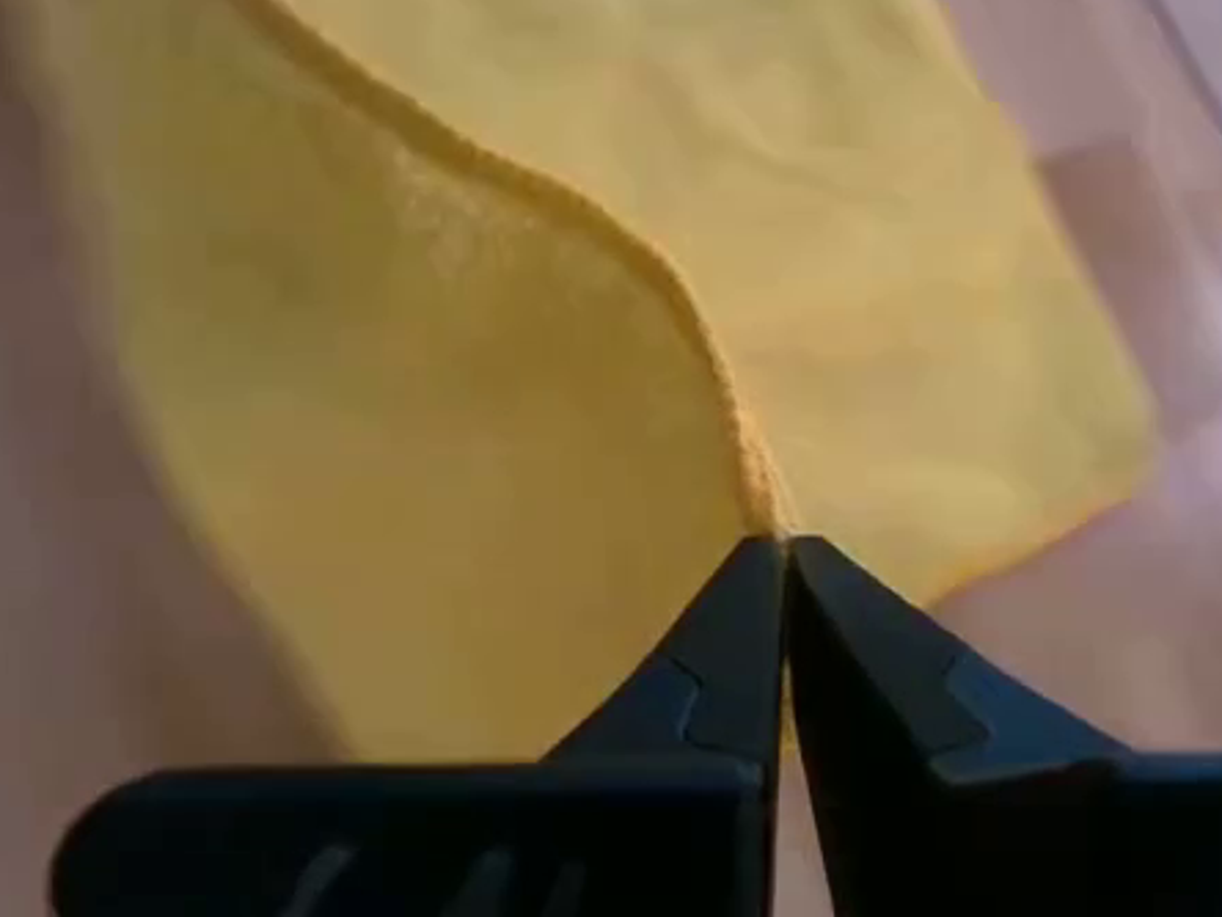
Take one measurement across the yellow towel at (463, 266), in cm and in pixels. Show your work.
Real size ~ 20.5 cm
Edges: (136, 395), (965, 69)
Size in pixels = sqrt((965 - 136)**2 + (395 - 69)**2) = 891 px
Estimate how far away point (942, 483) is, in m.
0.203
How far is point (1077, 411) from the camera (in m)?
0.223
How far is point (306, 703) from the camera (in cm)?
15.9
